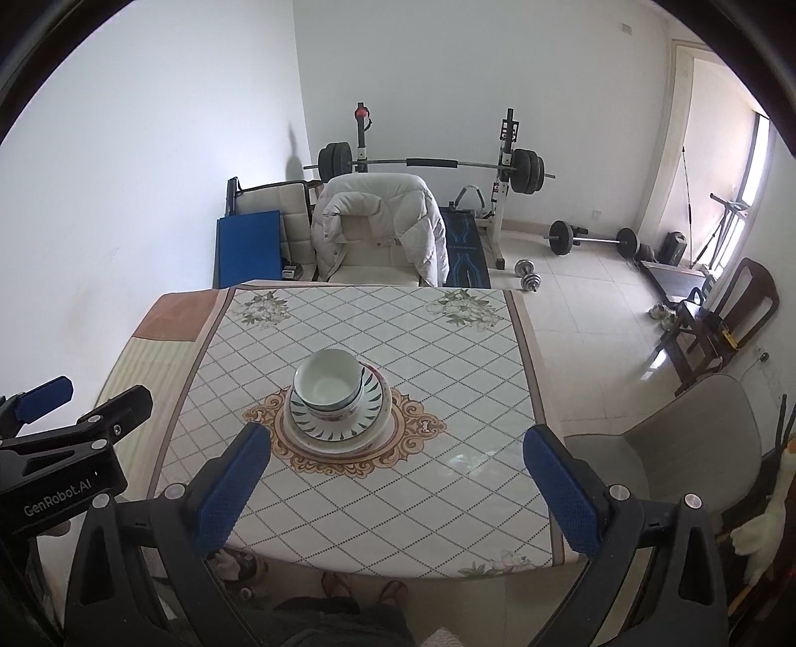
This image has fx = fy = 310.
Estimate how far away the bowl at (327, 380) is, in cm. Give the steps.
Real span: about 12.5 cm
Edge pixels: (324, 419), (331, 348)
Apparent span = sqrt((331 - 324)^2 + (419 - 348)^2) = 71 px
Depth = focal length * real span / apparent span = 310 * 12.5 / 71 = 54.6 cm
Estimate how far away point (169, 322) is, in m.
0.775
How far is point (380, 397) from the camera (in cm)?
55.8
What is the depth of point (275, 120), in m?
1.444
